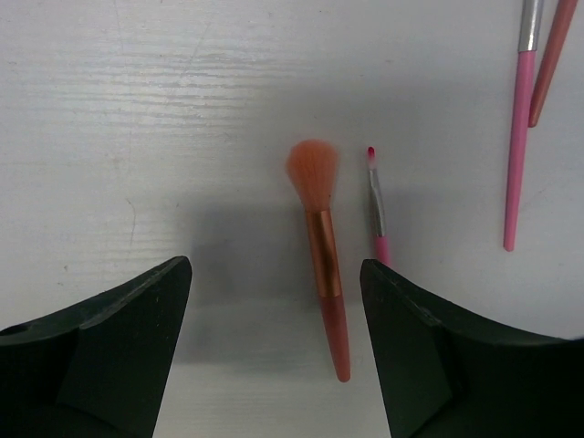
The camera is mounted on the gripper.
**Question:** Scanning this image right to left, as in Arabic, would you reach the pink silver-collared wand located at (x=526, y=68) before or after the centre?
**Answer:** before

**Question:** If this photo were turned upside down, which would then appear lower in it: the coral pencil located at (x=550, y=54) or the pink brush located at (x=378, y=214)?
**Answer:** the coral pencil

**Question:** Scanning this photo from bottom to top, which of the coral pencil located at (x=550, y=54) or the pink brush located at (x=378, y=214) do you reach last?
**Answer:** the coral pencil

**Question:** If someone named the wrong side of the pink brush located at (x=378, y=214) for the pink silver-collared wand located at (x=526, y=68) from the camera's view, which side would the error say: right or left?
**Answer:** left

**Question:** Is pulling the pink brush located at (x=378, y=214) to the left in the photo a way to move it away from the coral pencil located at (x=550, y=54)?
**Answer:** yes

